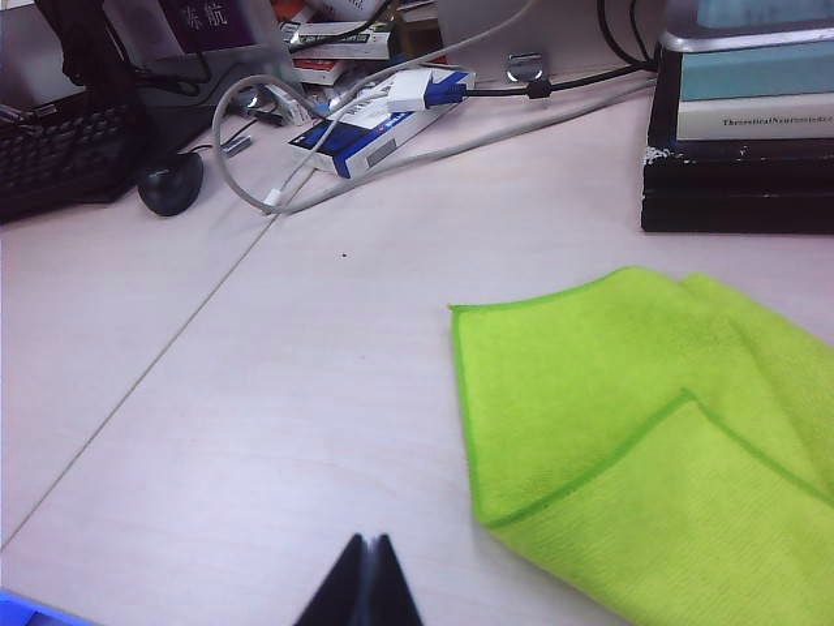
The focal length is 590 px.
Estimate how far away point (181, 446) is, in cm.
36.8
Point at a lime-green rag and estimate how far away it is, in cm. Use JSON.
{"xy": [722, 515], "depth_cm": 24.2}
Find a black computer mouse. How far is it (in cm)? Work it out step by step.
Pixel: (170, 185)
Edges: (142, 199), (202, 172)
Span in pixels = sqrt((202 - 142)**2 + (199 - 172)**2) = 66 px
Real span ~ 6.6 cm
Depth = focal length * real span / span in pixels = 590 * 6.6 / 66 = 59.0 cm
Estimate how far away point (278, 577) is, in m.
0.290
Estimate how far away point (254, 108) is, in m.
0.757
